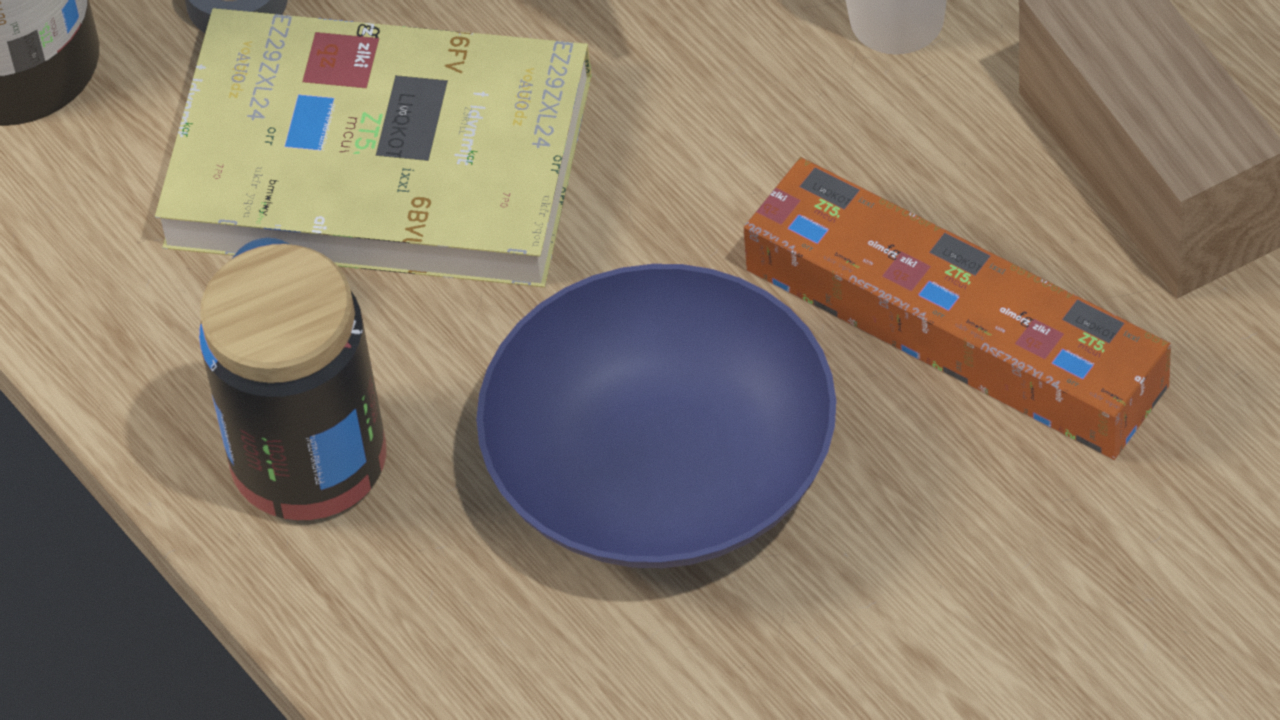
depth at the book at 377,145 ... 238 centimeters
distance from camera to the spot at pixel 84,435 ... 233 centimeters
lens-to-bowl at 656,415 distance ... 231 centimeters
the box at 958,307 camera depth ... 229 centimeters
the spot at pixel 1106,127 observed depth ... 232 centimeters
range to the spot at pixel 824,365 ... 227 centimeters
